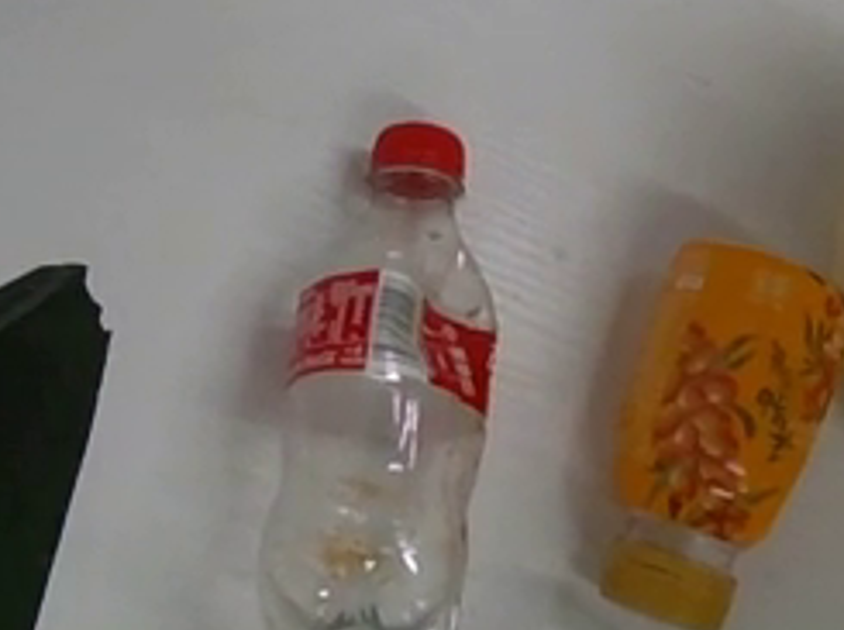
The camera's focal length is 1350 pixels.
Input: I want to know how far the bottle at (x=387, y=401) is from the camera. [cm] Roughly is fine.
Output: Maybe 38 centimeters.
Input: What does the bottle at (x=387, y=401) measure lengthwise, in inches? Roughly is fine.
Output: About 6 inches.
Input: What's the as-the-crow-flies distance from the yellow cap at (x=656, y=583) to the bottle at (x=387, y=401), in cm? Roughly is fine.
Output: Roughly 10 centimeters.
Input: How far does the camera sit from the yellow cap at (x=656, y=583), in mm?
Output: Close to 406 millimeters.
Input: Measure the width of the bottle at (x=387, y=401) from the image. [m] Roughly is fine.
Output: Looks like 0.06 meters.
